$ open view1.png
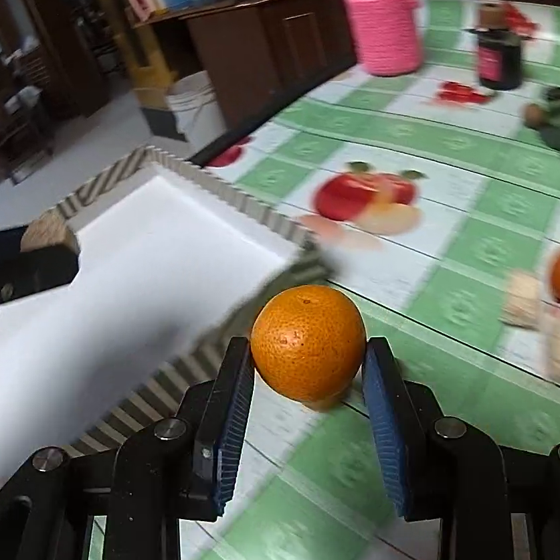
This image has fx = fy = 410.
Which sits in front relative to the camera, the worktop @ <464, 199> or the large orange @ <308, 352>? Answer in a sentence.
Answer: In the depth comparison of the worktop @ <464, 199> and the large orange @ <308, 352>, the closer one is the large orange.
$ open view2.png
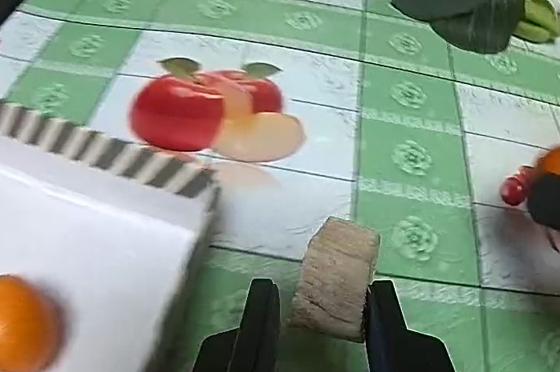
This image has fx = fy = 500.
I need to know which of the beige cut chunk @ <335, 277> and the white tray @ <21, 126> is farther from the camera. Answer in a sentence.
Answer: Of the two, the beige cut chunk @ <335, 277> and the white tray @ <21, 126>, the farther is the white tray.
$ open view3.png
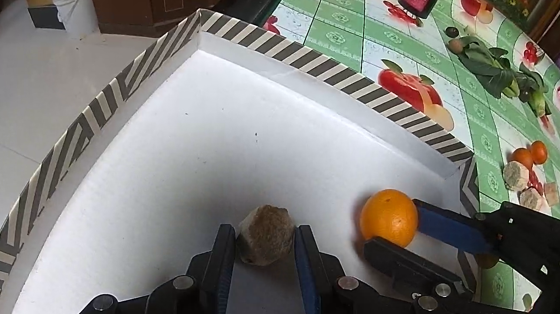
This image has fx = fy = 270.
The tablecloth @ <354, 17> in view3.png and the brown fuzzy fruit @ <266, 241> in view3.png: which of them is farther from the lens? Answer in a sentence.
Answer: Ranking the tablecloth @ <354, 17> in view3.png and the brown fuzzy fruit @ <266, 241> in view3.png by depth, the farther comes out as the tablecloth.
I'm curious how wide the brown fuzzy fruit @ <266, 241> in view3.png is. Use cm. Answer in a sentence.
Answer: The brown fuzzy fruit @ <266, 241> in view3.png measures 2.5 centimetres across.
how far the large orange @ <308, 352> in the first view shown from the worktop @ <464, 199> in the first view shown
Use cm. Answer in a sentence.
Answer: The actual distance between the large orange @ <308, 352> in the first view shown and the worktop @ <464, 199> in the first view shown is close to 21.5 centimetres.
